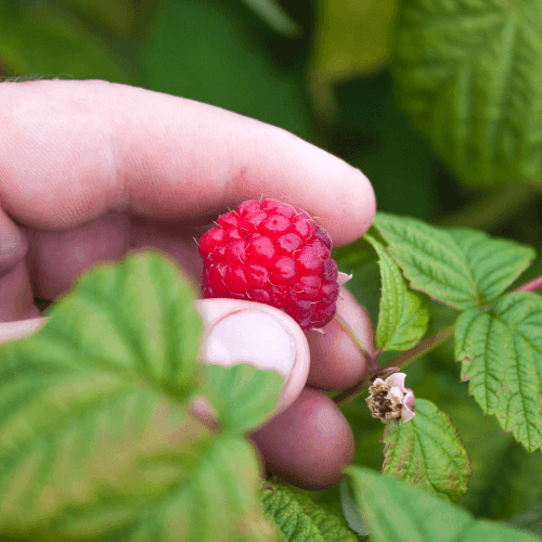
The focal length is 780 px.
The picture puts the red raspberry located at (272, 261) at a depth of 113 mm.
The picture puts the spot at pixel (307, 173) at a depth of 137 mm.
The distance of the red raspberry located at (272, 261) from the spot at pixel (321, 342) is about 29 mm.
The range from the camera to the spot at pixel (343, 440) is 135 mm.
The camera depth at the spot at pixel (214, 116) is 137 mm.
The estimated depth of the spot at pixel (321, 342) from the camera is 138 mm.
